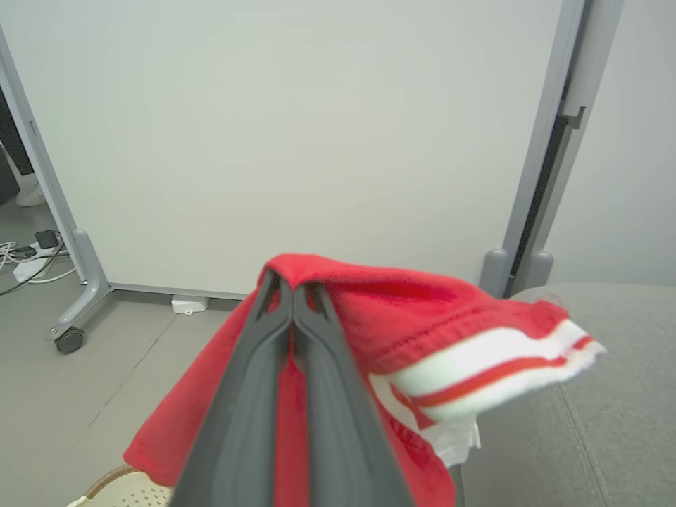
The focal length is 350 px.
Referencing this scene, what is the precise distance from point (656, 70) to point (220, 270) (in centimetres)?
85.6

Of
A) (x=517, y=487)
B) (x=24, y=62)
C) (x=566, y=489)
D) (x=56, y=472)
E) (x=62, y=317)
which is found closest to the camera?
(x=566, y=489)

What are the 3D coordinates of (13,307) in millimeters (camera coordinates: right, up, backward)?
(-957, -161, -885)

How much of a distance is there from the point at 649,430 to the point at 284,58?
0.62 m

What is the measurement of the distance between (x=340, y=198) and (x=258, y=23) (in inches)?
12.88

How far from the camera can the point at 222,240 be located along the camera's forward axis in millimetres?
757

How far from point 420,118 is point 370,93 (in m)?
0.09

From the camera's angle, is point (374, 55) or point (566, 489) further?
point (374, 55)

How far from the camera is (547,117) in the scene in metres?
0.57

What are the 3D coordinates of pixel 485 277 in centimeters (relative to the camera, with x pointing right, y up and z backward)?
(29.8, -4.9, -74.1)

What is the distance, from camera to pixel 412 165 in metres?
0.63

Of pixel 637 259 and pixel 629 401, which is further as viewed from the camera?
pixel 637 259

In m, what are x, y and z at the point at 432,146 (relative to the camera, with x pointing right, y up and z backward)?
(0.159, 0.185, -0.611)

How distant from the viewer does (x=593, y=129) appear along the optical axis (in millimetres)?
576

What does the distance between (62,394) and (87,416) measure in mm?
100

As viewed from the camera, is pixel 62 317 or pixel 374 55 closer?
pixel 374 55

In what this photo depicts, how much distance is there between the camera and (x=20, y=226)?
1383mm

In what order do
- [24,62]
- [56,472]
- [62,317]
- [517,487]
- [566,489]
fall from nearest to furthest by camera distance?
[566,489] < [517,487] < [56,472] < [24,62] < [62,317]

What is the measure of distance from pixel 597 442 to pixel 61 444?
795 mm

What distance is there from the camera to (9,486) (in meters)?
0.50

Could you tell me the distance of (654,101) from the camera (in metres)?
0.54

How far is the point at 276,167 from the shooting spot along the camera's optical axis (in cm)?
65.4

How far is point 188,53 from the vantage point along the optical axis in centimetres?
55.8
